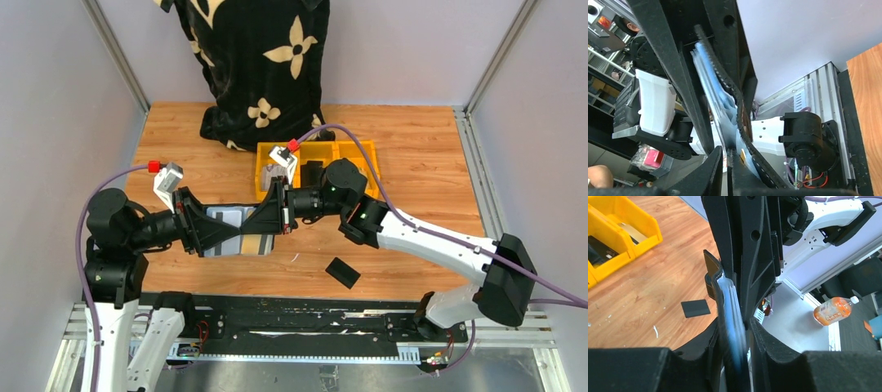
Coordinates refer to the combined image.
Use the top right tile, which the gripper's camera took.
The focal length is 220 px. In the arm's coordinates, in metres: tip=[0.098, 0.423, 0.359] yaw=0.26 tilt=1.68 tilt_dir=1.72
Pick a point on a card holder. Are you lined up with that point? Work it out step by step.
Card holder: pixel (722, 98)
Where the gripper would land if it went straight down: (726, 151)
Offset right in the image ≈ 0.021 m
Offset up in the image ≈ 0.016 m
Image right, in the arm's axes = (cos(yaw), sin(yaw)) = (cos(0.26), sin(0.26)) = (0.966, 0.257)
Image up, in the arm's axes = (-sin(yaw), cos(yaw)) = (-0.257, 0.966)
Move = offset right · image right + offset up · image up = 0.021 · (0.966, 0.257) + 0.016 · (-0.257, 0.966) = (0.016, 0.021) m
Goal = tip + move = (0.098, 0.423) + (0.016, 0.021) = (0.114, 0.444) m
Distance to move = √(0.016² + 0.021²) = 0.026 m
Lined up (within 0.02 m)? 0.026 ≥ 0.02, so no
